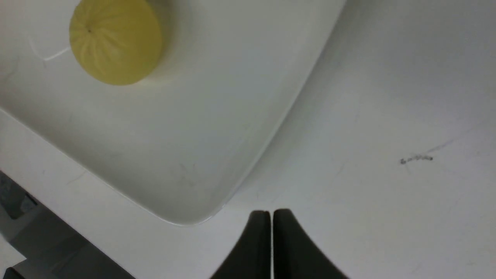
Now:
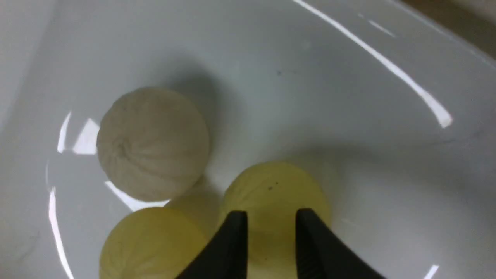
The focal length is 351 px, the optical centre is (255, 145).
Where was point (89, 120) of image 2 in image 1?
out of view
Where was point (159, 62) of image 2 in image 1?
out of view
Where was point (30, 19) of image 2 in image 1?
out of view
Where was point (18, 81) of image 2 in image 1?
out of view
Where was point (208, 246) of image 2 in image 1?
on the gripper
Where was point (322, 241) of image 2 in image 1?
on the gripper
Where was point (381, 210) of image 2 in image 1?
out of view
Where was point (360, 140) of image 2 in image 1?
out of view
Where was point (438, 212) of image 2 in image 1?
out of view
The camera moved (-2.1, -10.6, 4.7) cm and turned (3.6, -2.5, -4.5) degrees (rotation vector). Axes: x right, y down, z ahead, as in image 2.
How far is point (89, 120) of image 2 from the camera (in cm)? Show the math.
In image 1: out of view, so can't triangulate
Depth by eye ≈ 21.1 cm
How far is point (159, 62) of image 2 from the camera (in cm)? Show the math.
In image 1: out of view, so can't triangulate
Depth by eye ≈ 19.3 cm
